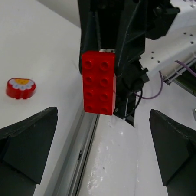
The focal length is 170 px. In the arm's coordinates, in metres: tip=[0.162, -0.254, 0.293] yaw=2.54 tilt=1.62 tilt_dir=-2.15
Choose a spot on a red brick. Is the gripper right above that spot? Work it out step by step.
Red brick: at (98, 82)
Going straight down, the gripper lands at: (34, 185)
Gap right in the picture ≈ -0.005 m, after correcting for the viewing angle (in raw pixels, the point is right of the landing spot)
Gap up in the picture ≈ 0.035 m
Picture right, in the arm's axes = (cos(yaw), sin(yaw)) = (cos(2.54), sin(2.54)) = (-0.824, 0.566)
Picture up, in the arm's axes = (-sin(yaw), cos(yaw)) = (-0.566, -0.824)
Move = gap right × picture right + gap up × picture up = -0.005 × (-0.824, 0.566) + 0.035 × (-0.566, -0.824) = (-0.016, -0.032) m
New position = tip + move = (0.162, -0.254) + (-0.016, -0.032) = (0.146, -0.286) m
Distance to move = √((-0.016)² + (-0.032)²) = 0.036 m
Lined up (within 0.02 m)? 0.036 ≥ 0.02, so no
